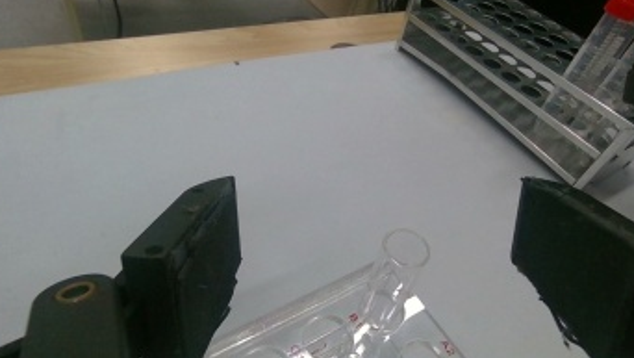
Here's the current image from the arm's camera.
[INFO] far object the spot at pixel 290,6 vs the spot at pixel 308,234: the spot at pixel 290,6
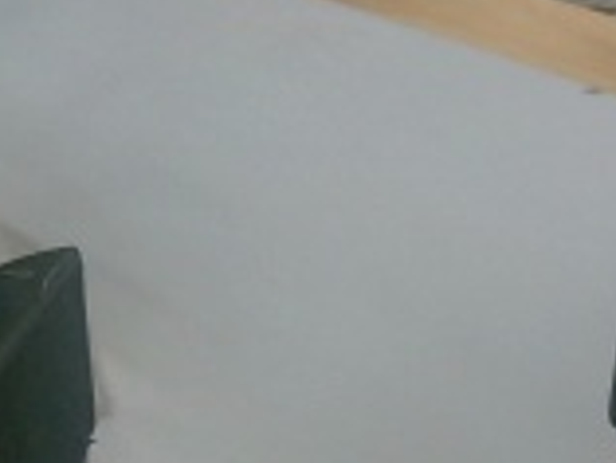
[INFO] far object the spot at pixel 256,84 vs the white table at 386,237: the spot at pixel 256,84
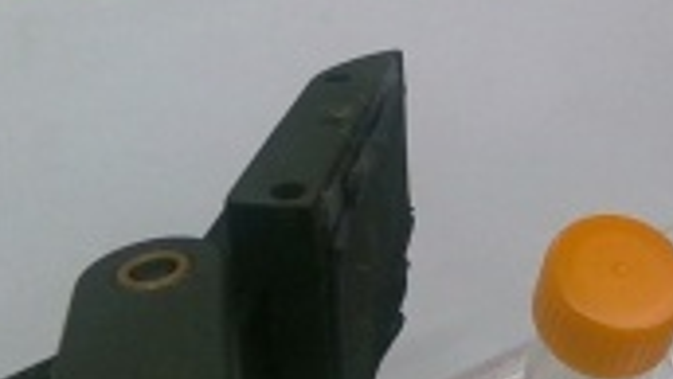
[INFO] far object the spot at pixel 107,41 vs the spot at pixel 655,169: the spot at pixel 107,41
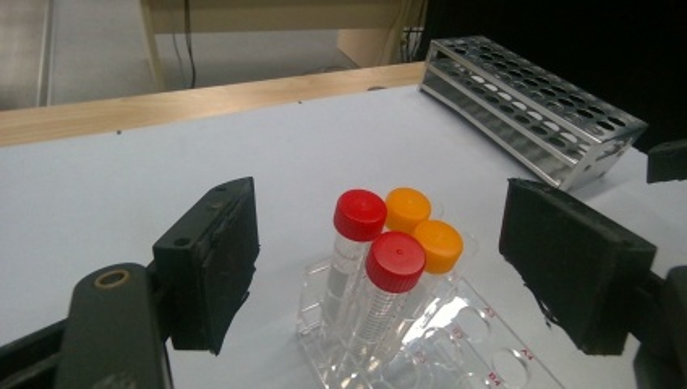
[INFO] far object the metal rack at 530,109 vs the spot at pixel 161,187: the metal rack at 530,109
